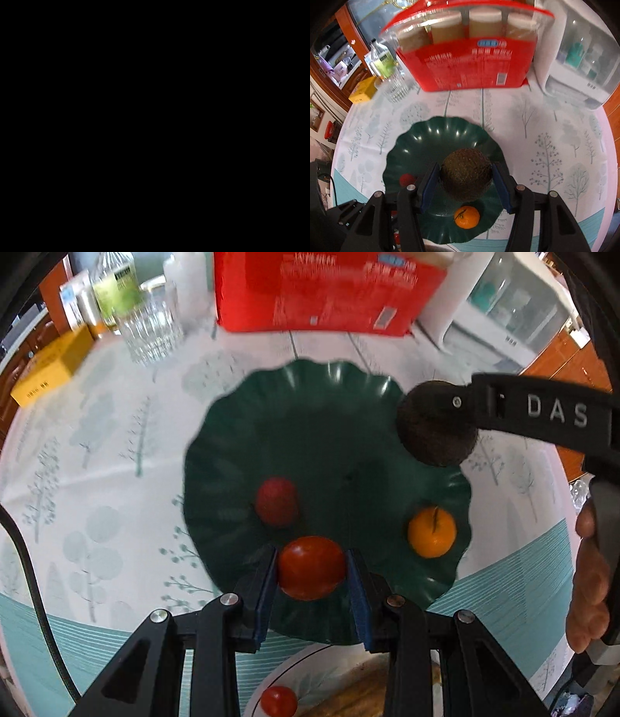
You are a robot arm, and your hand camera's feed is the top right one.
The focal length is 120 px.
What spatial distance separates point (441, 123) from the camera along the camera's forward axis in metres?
0.23

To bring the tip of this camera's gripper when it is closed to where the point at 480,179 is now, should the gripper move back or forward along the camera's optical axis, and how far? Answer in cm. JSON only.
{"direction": "back", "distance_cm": 2.5}

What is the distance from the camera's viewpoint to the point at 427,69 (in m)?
0.21

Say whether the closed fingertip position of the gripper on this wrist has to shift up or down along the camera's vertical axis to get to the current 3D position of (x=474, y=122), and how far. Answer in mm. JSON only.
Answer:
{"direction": "up", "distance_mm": 59}

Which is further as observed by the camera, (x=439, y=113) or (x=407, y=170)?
(x=439, y=113)

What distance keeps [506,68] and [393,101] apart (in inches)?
12.82

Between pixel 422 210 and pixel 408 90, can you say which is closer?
pixel 422 210

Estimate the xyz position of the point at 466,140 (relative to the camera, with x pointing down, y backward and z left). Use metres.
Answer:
(0.014, -0.216, -0.002)

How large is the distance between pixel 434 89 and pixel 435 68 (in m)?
0.08

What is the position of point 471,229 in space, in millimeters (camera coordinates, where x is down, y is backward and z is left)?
(157, -147, -10)

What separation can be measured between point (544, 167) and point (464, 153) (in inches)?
6.99

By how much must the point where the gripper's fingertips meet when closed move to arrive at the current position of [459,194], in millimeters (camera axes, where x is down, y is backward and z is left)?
(23, 25, 7)

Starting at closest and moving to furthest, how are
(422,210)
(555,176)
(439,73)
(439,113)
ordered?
1. (422,210)
2. (555,176)
3. (439,73)
4. (439,113)

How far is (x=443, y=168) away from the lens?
0.11 m

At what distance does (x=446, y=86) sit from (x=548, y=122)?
259 mm

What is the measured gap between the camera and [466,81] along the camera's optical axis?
0.835ft

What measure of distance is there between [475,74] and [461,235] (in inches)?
12.21

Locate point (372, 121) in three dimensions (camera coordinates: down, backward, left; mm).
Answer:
(-37, -293, 299)

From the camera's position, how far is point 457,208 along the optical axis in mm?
175

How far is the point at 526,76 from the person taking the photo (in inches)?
11.24

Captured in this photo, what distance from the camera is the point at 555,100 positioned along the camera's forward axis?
0.798 ft

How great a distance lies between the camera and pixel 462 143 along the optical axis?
21.7cm

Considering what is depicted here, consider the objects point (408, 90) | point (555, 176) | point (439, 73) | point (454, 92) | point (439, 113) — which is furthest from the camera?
point (408, 90)

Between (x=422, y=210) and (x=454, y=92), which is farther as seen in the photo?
(x=454, y=92)

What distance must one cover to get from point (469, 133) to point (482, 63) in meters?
0.14

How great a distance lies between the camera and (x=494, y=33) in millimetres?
138

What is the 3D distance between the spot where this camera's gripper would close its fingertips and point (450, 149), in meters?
0.09
